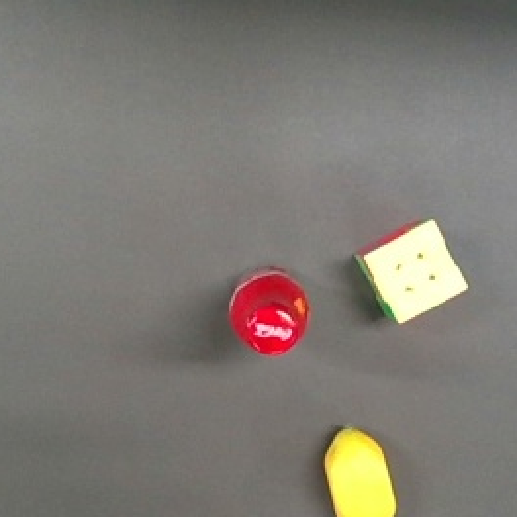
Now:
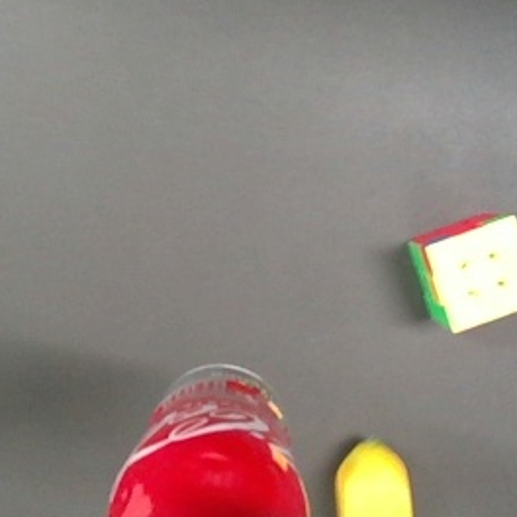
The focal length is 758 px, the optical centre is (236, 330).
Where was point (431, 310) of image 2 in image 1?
[382, 307]
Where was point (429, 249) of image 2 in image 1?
[367, 257]
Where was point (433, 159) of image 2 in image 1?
[366, 183]
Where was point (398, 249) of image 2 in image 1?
[348, 261]
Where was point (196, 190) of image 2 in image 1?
[174, 237]
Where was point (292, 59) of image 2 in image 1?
[237, 118]
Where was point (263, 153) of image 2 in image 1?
[224, 198]
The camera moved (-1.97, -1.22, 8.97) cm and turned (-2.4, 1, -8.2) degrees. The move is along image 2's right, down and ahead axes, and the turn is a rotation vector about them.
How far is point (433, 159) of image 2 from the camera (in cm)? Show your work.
Same point in image 1: (366, 183)
Lens distortion: small
Corrected for the turn = (366, 183) rotated by (2.4, -1, 8.2) degrees = (376, 170)
Parallax in x = 376 − 433 = -57 px
Pixels from centre = 376 − 236 = 140 px
Depth = (focal length × move right − pixels from centre × move ahead) ÷ parallax = (758 × (-1.97) − 140 × 8.97) ÷ (-57) = (-1493.26 − 1255.8) ÷ (-57) = -2749.06 ÷ (-57) = 48.2 cm
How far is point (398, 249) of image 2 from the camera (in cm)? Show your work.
Same point in image 1: (348, 261)
Lens distortion: small
Corrected for the turn = (348, 261) rotated by (2.4, -1, 8.2) degrees = (346, 245)
Parallax in x = 346 − 398 = -52 px
Pixels from centre = 346 − 236 = 110 px
Depth = (focal length × move right − pixels from centre × move ahead) ÷ parallax = (758 × (-1.97) − 110 × 8.97) ÷ (-52) = (-1493.26 − 986.7) ÷ (-52) = -2479.96 ÷ (-52) = 47.7 cm
